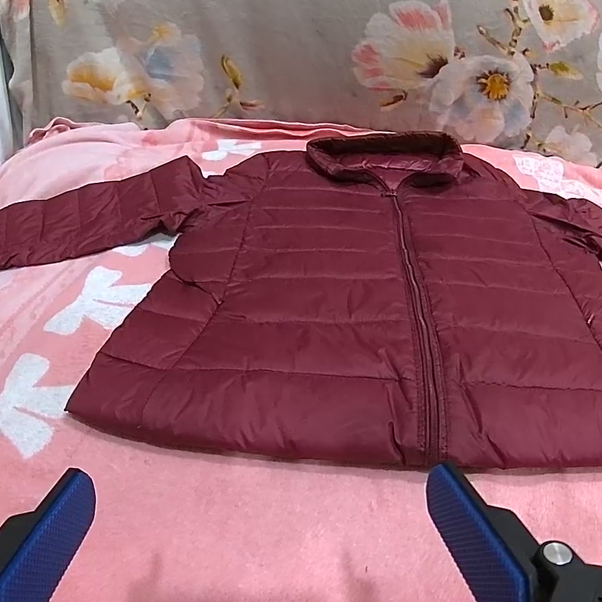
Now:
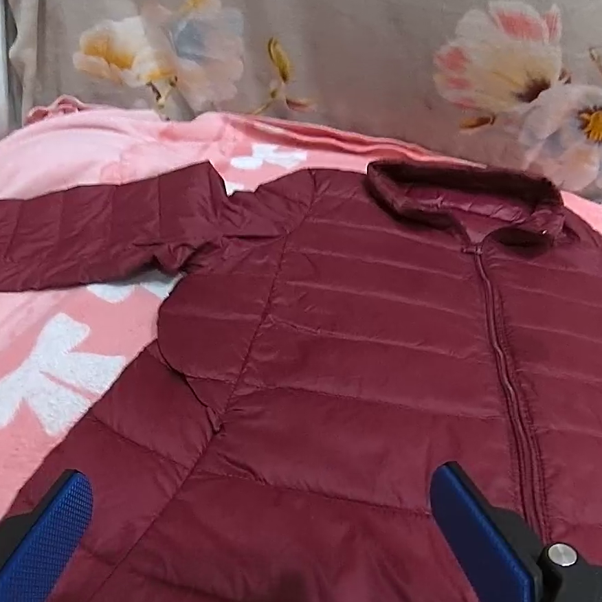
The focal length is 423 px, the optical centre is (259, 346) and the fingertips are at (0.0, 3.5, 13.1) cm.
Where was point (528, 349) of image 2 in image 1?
[432, 251]
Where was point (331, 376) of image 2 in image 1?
[288, 270]
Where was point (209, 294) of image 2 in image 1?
[202, 239]
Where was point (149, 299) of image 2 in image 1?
[160, 250]
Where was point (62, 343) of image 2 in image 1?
[104, 283]
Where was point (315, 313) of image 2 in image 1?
[275, 241]
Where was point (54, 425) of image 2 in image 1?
[111, 324]
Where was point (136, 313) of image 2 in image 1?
[153, 258]
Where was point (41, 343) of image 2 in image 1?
[88, 285]
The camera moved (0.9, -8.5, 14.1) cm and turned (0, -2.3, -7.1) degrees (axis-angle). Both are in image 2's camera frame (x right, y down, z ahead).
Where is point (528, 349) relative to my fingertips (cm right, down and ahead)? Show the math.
Match in image 1: (432, 251)
Lens distortion: too large to triangulate
Depth ≈ 26.3 cm
Right of the camera ≈ 19.6 cm
Down from the camera ≈ 0.2 cm
From the fingertips = (right, down, depth) - fingertips = (19.6, 0.2, 26.3) - (0.0, 3.5, 13.1) = (19.6, -3.3, 13.2) cm
Between the fingers? no
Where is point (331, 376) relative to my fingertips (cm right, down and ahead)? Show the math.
Match in image 1: (288, 270)
Lens distortion: small
Without the rotation = (288, 270) rotated by (0, 2.3, 7.1) degrees = (314, 275)
Shift in y = 275 - 376 = -101 px
Pixels from centre = 275 - 346 = -71 px
Depth = (focal length × move down - pixels from centre × move ahead) / shift = (423 × (-8.5) - (-71) × 14.1) / (-101) = (-3595.5 - (-1001.1)) / (-101) = -2594.4 / (-101) = 25.7 cm
Right of the camera = (x - centre x) × depth / focal length = (331 - 259) × 25.7 / 423 = 4.4 cm
Down from the camera = (y - centre y) × depth / focal length = (376 - 346) × 25.7 / 423 = 1.8 cm
From the fingertips = (right, down, depth) - fingertips = (4.4, 1.8, 25.7) - (0.0, 3.5, 13.1) = (4.4, -1.7, 12.6) cm
Between the fingers? no
